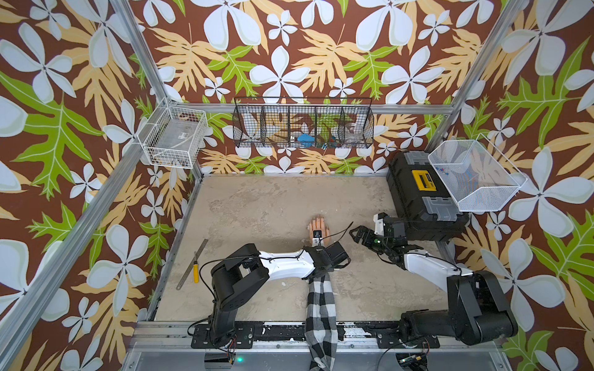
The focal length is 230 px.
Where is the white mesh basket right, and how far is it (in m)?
(476, 176), 0.845 m
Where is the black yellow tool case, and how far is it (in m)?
(426, 210), 0.869 m
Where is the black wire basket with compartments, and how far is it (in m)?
(280, 122), 1.001 m
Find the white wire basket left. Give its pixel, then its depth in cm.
(173, 136), 86.9 cm
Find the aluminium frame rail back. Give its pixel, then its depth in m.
(218, 108), 0.937 m
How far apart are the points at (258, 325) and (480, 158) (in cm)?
99.8
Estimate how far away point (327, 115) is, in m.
0.96
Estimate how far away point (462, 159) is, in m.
0.91
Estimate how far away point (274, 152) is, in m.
1.16
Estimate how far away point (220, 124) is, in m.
1.03
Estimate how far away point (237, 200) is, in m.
1.12
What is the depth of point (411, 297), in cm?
84.2
